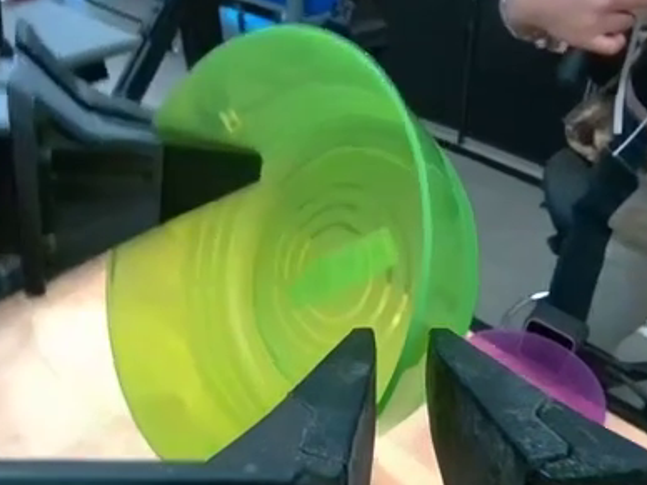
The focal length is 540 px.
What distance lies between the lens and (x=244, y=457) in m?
0.06

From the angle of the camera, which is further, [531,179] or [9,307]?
[531,179]

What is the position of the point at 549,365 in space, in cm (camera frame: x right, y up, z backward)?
(18.1, -9.9, -41.8)

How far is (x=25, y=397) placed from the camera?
446 millimetres

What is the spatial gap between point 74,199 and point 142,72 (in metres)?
0.46

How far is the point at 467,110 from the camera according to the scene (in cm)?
234.4

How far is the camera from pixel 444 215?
0.11 meters

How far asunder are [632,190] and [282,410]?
2.333 feet

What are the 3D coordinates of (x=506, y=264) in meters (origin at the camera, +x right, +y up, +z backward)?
(0.600, -0.072, -1.738)

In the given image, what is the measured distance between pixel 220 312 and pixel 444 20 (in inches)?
92.96

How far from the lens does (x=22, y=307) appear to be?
1.742ft

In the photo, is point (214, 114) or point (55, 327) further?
point (55, 327)

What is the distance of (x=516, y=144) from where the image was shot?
2234 mm

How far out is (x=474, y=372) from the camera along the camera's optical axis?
0.08 metres

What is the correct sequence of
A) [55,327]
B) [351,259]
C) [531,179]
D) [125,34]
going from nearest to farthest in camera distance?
[351,259] → [55,327] → [125,34] → [531,179]

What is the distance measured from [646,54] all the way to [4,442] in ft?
2.45

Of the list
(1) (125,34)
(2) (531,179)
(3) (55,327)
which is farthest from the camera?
(2) (531,179)

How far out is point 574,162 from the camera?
1039 millimetres

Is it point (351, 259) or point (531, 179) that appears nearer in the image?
point (351, 259)

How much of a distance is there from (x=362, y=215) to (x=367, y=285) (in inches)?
0.85

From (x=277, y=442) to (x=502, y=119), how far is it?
236.2 centimetres

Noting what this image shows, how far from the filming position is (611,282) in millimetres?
722

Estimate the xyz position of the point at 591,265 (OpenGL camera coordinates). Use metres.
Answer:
(0.379, -0.033, -0.738)
